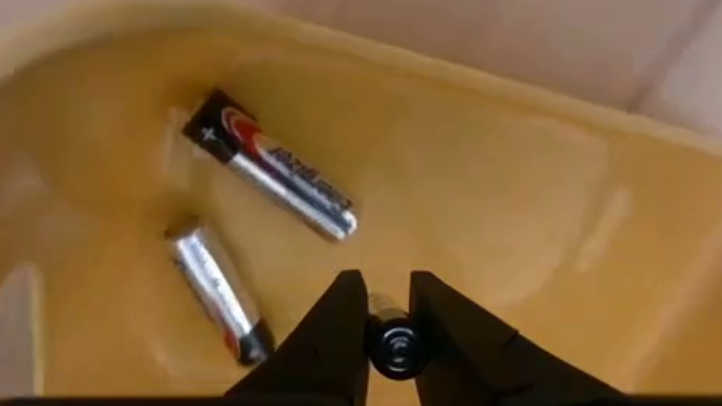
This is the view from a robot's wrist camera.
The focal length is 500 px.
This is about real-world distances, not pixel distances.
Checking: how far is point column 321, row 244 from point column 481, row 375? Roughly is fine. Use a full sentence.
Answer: Point column 321, row 244 and point column 481, row 375 sit about 4 in from each other.
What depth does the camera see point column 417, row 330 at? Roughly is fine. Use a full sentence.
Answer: From the lens, point column 417, row 330 is about 3 in away.
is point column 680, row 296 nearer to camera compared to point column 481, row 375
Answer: No
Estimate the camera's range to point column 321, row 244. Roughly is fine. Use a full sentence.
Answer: The estimated depth of point column 321, row 244 from the camera is 6 in.
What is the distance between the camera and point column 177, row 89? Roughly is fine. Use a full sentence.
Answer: The photo places point column 177, row 89 at a depth of 5 in.
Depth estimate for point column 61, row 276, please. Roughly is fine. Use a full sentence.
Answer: The depth of point column 61, row 276 is 6 in.
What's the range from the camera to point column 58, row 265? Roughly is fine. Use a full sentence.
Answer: In this image, the depth of point column 58, row 265 is roughly 6 in.
